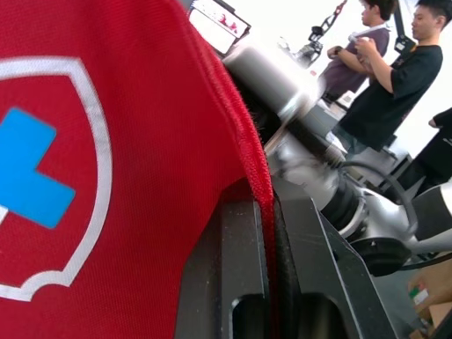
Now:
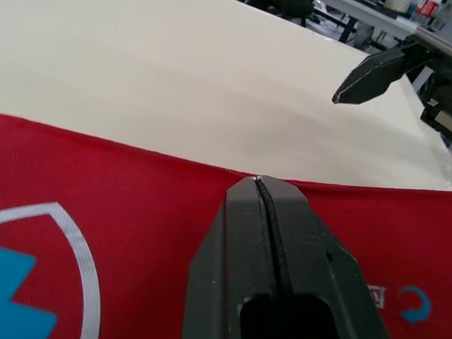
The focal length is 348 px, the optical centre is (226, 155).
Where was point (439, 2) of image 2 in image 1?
hidden
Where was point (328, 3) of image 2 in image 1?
hidden
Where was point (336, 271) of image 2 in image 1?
on the gripper
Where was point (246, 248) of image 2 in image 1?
on the gripper
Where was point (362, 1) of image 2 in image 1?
hidden
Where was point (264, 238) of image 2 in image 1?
on the gripper
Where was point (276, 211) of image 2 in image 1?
on the gripper
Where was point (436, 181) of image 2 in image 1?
hidden
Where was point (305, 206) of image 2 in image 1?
on the gripper
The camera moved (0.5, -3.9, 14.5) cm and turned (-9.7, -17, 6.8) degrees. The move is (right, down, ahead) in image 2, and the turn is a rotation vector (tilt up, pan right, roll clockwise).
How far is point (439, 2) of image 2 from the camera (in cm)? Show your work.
In image 1: hidden, so can't triangulate
Estimated depth ≈ 111.5 cm
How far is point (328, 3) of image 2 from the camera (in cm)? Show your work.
In image 1: hidden, so can't triangulate
Estimated depth ≈ 116.9 cm
